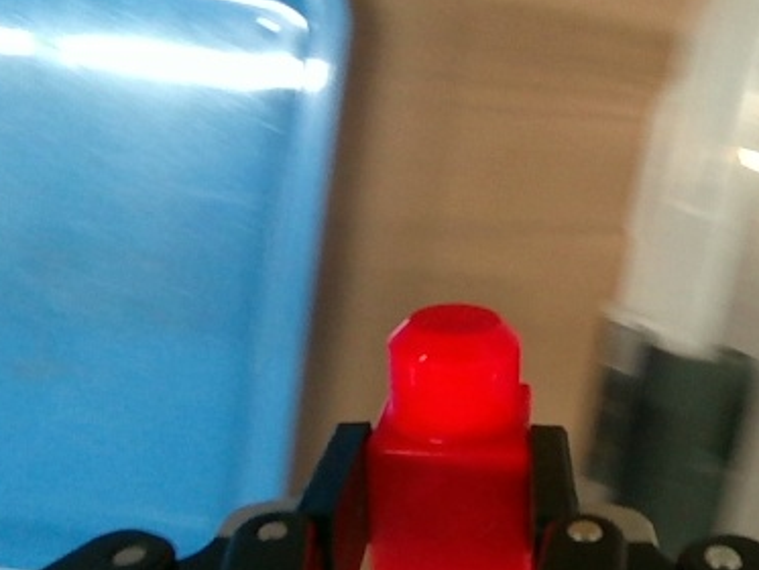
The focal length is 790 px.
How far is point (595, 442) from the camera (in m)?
0.209
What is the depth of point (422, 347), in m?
0.148
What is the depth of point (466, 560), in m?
0.147
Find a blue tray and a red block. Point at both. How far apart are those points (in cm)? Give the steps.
Blue tray: at (90, 92), depth ~ 34.4 cm
Red block: at (446, 448), depth ~ 14.6 cm
Gap across the image ~ 19.4 cm
Depth gap = 34.4 - 14.6 = 19.8 cm
Total distance = sqrt(gap across the image**2 + depth gap**2) = sqrt(19.4**2 + 19.8**2) = 27.7 cm
